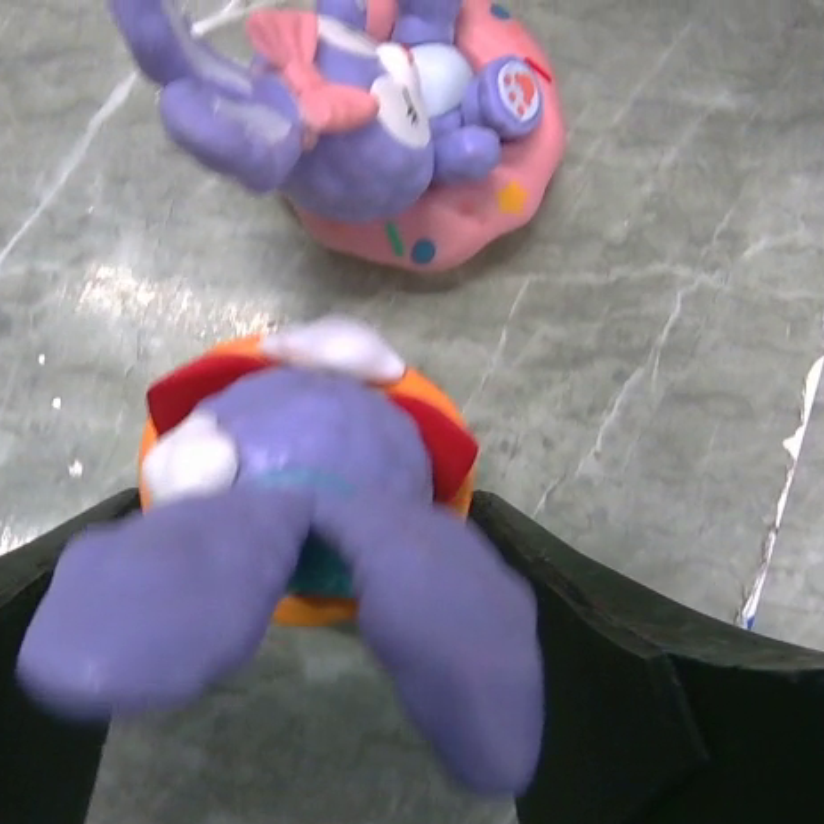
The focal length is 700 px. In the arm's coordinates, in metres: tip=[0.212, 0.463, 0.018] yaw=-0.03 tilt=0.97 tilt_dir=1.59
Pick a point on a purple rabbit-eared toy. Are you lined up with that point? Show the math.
Purple rabbit-eared toy: pixel (346, 120)
Spot straight below the gripper: (305, 510)
Error right in the picture: about 0.011 m
Error up in the picture: about 0.057 m
Picture right, in the arm's axes = (cos(yaw), sin(yaw)) = (cos(-0.03), sin(-0.03)) = (1.000, -0.030)
Picture up, in the arm's axes = (-sin(yaw), cos(yaw)) = (0.030, 1.000)
Move = error right * picture right + error up * picture up = 0.011 * (1.000, -0.030) + 0.057 * (0.030, 1.000) = (0.013, 0.057) m
Target = tip + move = (0.212, 0.463) + (0.013, 0.057) = (0.225, 0.520) m
Distance to move = sqrt(0.013^2 + 0.057^2) = 0.058 m
Lined up (within 0.02 m)? 0.058 >= 0.02, so no
